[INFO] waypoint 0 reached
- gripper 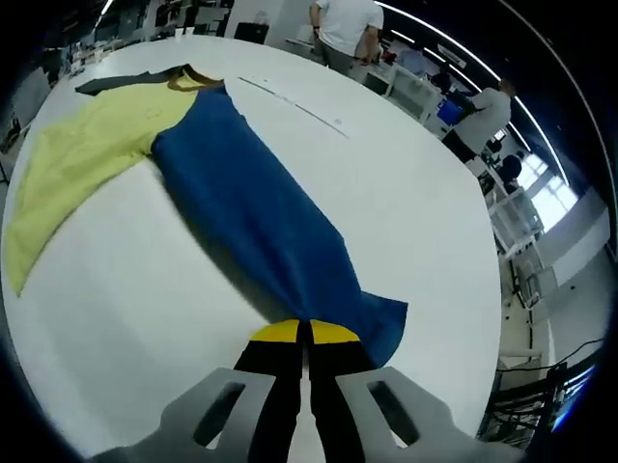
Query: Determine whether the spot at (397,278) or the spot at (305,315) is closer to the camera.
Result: spot at (305,315)
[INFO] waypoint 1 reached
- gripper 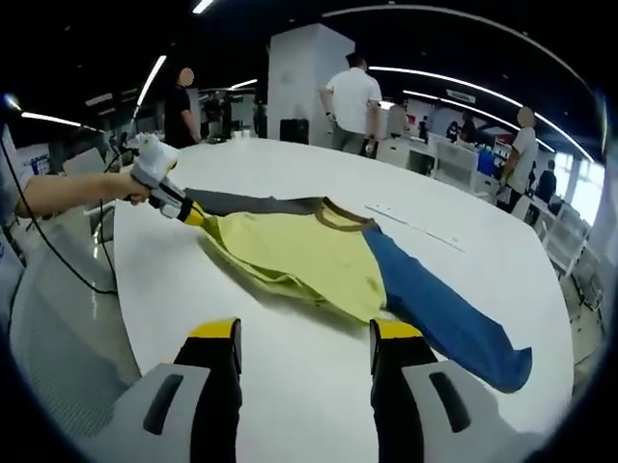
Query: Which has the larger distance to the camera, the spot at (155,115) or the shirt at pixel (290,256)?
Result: spot at (155,115)
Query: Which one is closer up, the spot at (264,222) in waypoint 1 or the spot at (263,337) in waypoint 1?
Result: spot at (263,337) in waypoint 1
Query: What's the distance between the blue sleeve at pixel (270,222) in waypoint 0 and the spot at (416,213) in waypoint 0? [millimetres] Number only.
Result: 204
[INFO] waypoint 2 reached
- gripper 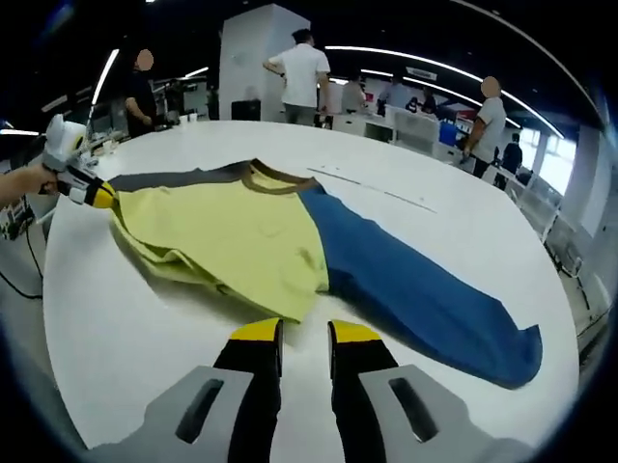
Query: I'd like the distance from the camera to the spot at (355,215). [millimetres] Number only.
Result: 282
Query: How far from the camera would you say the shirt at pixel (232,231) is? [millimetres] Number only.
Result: 236
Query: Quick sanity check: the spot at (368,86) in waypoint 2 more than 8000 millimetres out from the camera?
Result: No
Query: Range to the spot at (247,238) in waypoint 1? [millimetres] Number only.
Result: 342
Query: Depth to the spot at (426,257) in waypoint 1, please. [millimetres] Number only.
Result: 348
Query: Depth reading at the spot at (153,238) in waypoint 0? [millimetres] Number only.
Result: 124
